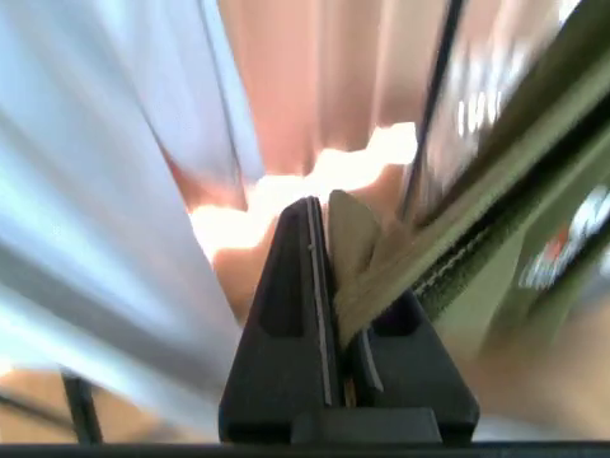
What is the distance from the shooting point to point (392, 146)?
1154mm

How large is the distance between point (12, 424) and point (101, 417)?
19.2 centimetres

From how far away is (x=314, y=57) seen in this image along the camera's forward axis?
0.823 meters

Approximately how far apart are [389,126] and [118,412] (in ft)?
3.019

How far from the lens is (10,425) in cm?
83.8

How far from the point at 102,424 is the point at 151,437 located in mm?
109

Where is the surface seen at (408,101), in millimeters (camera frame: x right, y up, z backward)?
(256, 320, -1039)

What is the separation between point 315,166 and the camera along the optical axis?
1.064 metres

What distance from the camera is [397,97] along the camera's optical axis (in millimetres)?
1018

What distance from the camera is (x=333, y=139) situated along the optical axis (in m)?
1.029

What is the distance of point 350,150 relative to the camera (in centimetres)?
108.3

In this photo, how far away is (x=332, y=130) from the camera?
1.004m

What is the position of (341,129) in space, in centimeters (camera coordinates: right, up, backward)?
(8.6, 24.6, -101.6)

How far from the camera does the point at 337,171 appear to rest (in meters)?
1.116

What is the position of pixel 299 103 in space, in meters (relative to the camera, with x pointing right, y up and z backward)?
(-0.014, 0.272, -0.892)

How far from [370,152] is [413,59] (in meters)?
0.258
